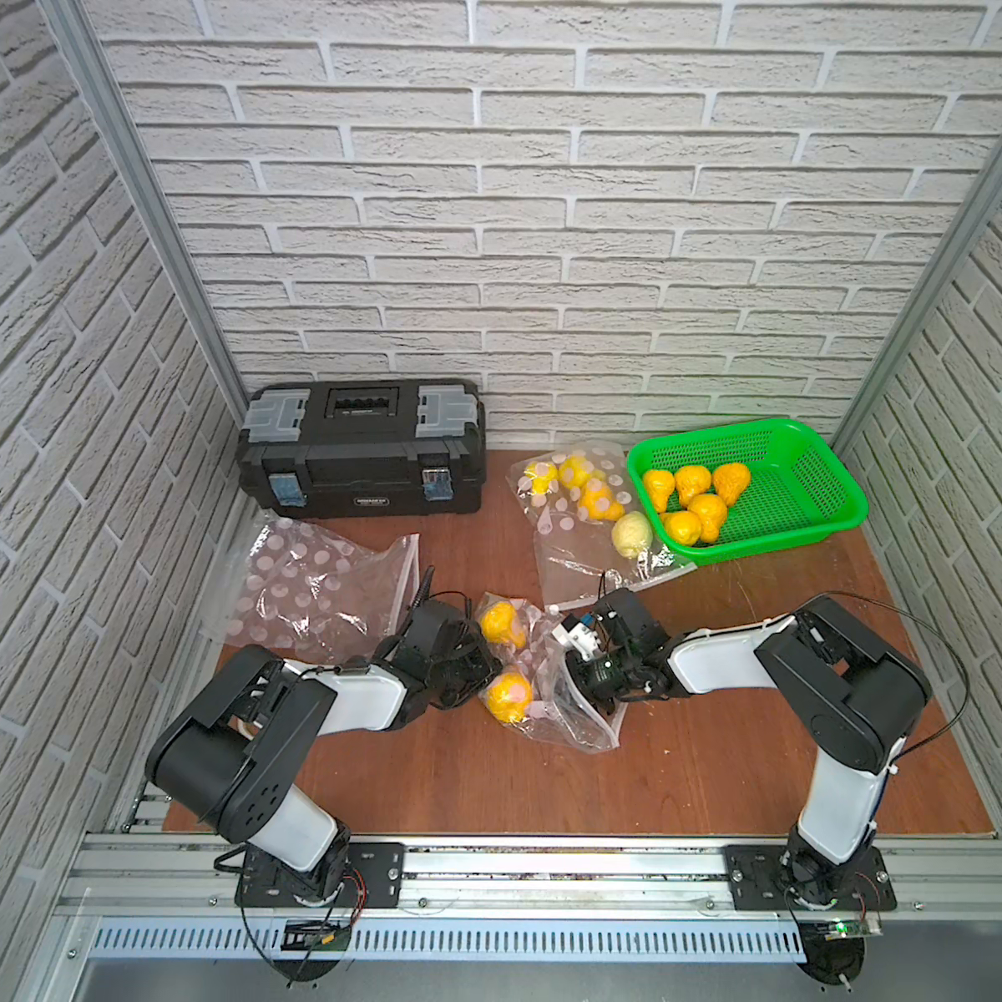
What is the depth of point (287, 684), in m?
0.519
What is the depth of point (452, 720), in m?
0.885
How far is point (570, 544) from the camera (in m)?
1.074
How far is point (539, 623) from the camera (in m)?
0.949
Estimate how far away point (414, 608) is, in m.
0.750
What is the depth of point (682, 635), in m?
0.749
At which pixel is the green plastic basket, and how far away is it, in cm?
(762, 485), 116.4 cm
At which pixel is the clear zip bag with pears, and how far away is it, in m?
(573, 498), 1.077 m
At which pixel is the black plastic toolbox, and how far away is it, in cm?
(346, 449), 98.8 cm
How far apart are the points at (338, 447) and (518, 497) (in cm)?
33.1
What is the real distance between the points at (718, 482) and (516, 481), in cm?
37.6
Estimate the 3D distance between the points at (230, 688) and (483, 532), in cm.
65.4
